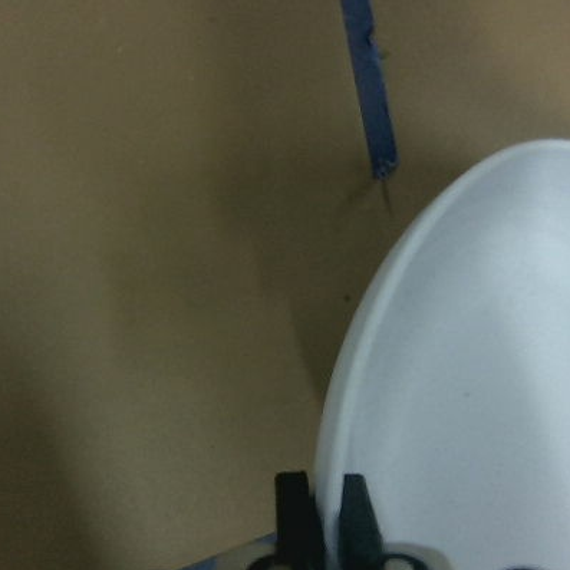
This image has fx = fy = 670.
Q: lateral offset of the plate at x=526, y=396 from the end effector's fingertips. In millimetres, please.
right: 72 mm
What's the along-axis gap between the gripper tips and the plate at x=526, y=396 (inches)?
around 2 in
